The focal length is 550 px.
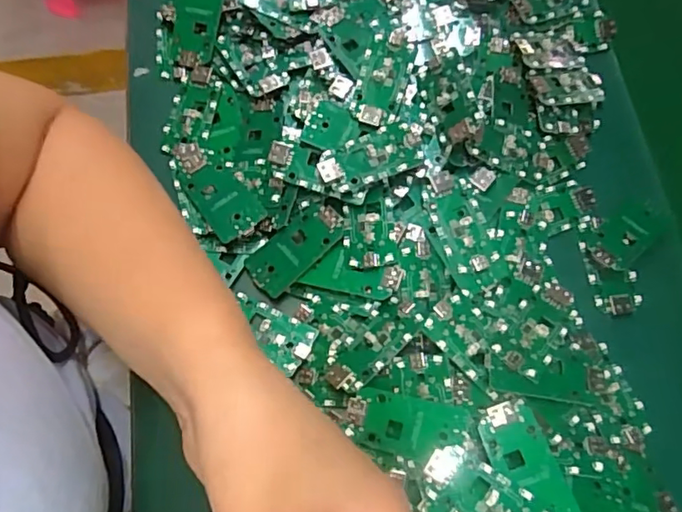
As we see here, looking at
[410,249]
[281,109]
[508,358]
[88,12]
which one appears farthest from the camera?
[88,12]

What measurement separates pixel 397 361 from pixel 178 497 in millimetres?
138

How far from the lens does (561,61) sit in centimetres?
38.0

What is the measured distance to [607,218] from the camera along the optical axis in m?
0.35

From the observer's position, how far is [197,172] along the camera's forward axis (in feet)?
1.15

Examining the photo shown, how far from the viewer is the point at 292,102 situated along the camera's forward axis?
36.9 centimetres

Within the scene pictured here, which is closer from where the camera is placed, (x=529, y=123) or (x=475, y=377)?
(x=475, y=377)

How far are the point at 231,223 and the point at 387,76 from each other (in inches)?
5.26

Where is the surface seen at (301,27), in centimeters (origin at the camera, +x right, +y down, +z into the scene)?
(-2.6, -15.0, 37.0)

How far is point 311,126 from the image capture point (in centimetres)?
34.4

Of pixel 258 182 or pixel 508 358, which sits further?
pixel 258 182

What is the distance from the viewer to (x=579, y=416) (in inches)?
11.25

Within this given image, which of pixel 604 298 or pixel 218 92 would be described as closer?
pixel 604 298

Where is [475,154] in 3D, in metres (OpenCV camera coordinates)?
(0.083, -0.062, 0.339)

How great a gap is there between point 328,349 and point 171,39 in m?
0.24

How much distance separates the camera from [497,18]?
0.39m

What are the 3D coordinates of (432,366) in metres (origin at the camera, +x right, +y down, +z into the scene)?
(0.050, 0.060, 0.298)

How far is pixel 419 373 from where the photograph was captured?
0.982 ft

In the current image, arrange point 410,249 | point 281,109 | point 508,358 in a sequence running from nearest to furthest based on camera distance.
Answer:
1. point 508,358
2. point 410,249
3. point 281,109

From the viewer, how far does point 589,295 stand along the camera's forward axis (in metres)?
0.34

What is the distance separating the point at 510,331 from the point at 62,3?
139.2 cm

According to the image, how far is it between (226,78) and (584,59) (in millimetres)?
254

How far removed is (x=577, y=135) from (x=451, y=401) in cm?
20.3
